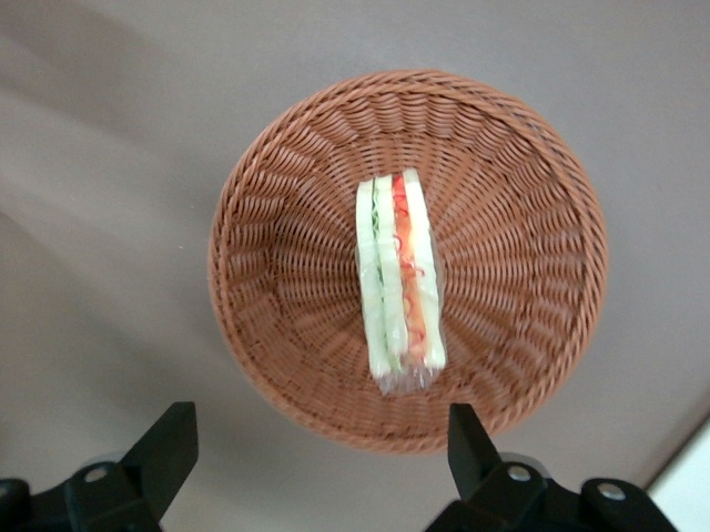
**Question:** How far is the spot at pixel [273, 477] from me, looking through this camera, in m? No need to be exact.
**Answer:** 0.43 meters

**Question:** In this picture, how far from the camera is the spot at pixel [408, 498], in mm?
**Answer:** 428 millimeters

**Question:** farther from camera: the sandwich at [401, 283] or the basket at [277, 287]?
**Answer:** The basket

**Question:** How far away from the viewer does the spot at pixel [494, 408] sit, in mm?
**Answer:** 343 millimeters

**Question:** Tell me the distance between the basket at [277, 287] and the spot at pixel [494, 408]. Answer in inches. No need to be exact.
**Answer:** 8 inches

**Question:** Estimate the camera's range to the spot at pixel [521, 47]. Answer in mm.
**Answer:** 326 millimeters

